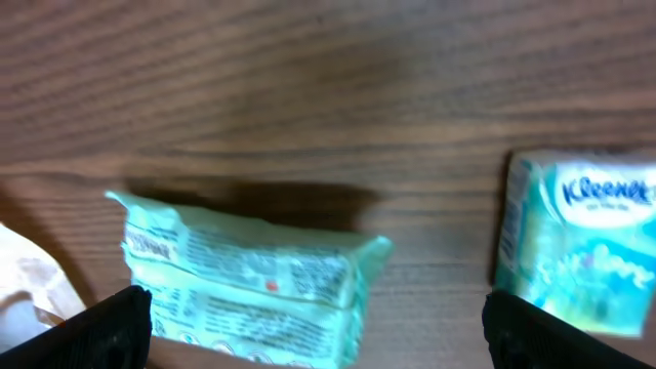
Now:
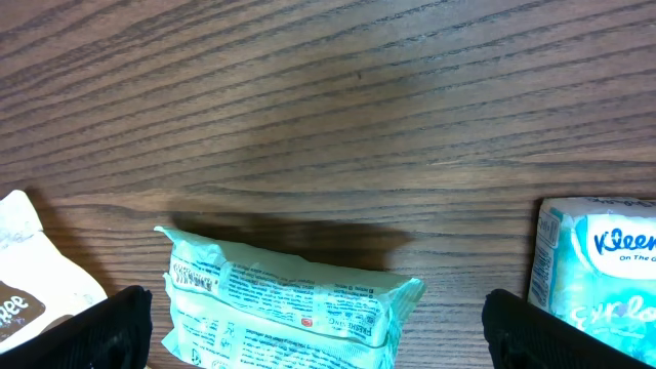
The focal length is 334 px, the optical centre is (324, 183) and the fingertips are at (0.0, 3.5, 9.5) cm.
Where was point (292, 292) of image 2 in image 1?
[254, 255]
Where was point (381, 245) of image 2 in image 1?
[348, 205]
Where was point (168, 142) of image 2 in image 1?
[116, 101]
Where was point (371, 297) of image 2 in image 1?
[337, 258]
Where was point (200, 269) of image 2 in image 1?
[156, 235]
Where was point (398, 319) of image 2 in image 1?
[366, 279]
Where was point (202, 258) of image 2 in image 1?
[158, 224]
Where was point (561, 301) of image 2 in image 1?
[528, 254]
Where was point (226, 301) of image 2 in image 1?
[186, 269]
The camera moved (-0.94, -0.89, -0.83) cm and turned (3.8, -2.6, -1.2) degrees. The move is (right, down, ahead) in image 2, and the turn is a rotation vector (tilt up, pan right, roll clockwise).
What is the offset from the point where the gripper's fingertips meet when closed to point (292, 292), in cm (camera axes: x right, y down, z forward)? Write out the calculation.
In image 1: (254, 255)
Lens distortion: small
Corrected for the turn = (254, 255) rotated by (-3.8, 2.6, 1.2) degrees = (267, 276)
Parallax in x = 267 − 292 = -25 px
Pixels from centre = 267 − 324 = -57 px
Depth = (focal length × move right − pixels from centre × move ahead) ÷ parallax = (334 × (-0.94) − (-57) × (-0.83)) ÷ (-25) = (-313.96 − 47.31) ÷ (-25) = -361.27 ÷ (-25) = 14.5 cm
Right of the camera = (x − centre x) × depth ÷ focal length = (292 − 324) × 14.5 ÷ 334 = -1.4 cm
Down from the camera = (y − centre y) × depth ÷ focal length = (292 − 183) × 14.5 ÷ 334 = 4.7 cm
Offset = (right, down, depth) − fingertips = (-1.4, 4.7, 14.5) − (0.0, 3.5, 9.5) = (-1.4, 1.2, 5.0) cm
Would closing now pinch that exact spot? no
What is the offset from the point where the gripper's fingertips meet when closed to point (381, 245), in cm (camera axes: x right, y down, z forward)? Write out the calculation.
In image 1: (348, 205)
Lens distortion: small
Corrected for the turn = (348, 205) rotated by (-3.8, 2.6, 1.2) degrees = (363, 228)
Parallax in x = 363 − 381 = -18 px
Pixels from centre = 363 − 324 = 39 px
Depth = (focal length × move right − pixels from centre × move ahead) ÷ parallax = (334 × (-0.94) − 39 × (-0.83)) ÷ (-18) = (-313.96 − (-32.37)) ÷ (-18) = -281.59 ÷ (-18) = 15.6 cm
Right of the camera = (x − centre x) × depth ÷ focal length = (381 − 324) × 15.6 ÷ 334 = 2.7 cm
Down from the camera = (y − centre y) × depth ÷ focal length = (245 − 183) × 15.6 ÷ 334 = 2.9 cm
Offset = (right, down, depth) − fingertips = (2.7, 2.9, 15.6) − (0.0, 3.5, 9.5) = (2.7, -0.6, 6.1) cm
Would closing now pinch that exact spot? no
